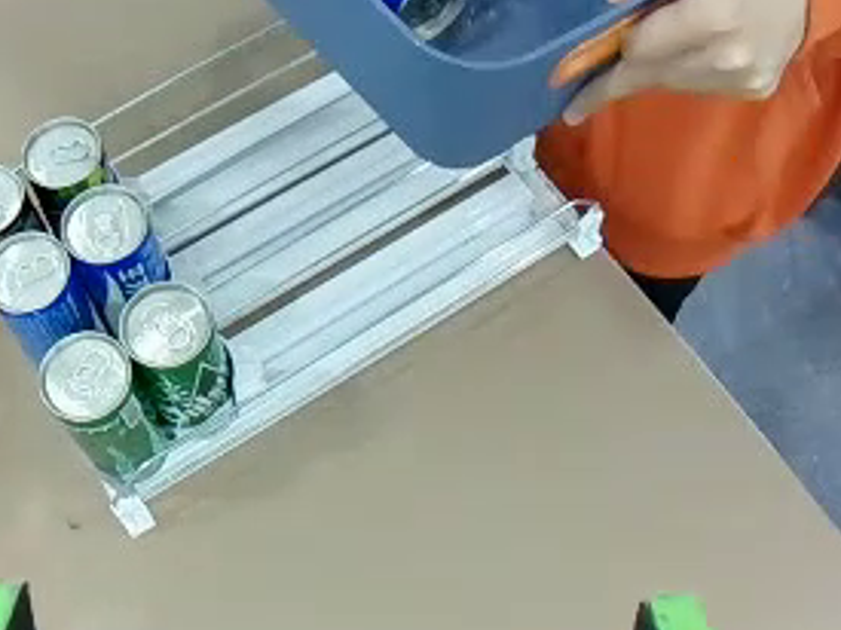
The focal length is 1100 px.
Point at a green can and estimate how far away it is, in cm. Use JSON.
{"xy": [169, 331], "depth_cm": 59.6}
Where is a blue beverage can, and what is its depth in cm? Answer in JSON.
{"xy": [108, 224], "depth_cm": 62.5}
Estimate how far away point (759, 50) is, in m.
0.463
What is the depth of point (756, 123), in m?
0.690
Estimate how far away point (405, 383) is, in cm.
72.8
